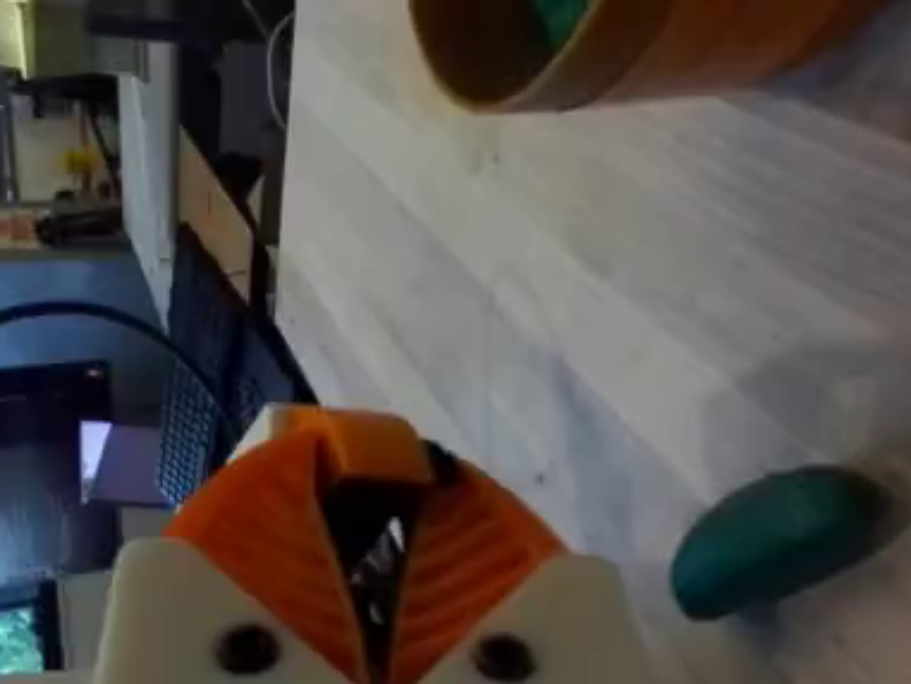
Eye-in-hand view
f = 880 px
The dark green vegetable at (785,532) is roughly 34 millimeters across.
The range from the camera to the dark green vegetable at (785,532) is 250 millimeters.
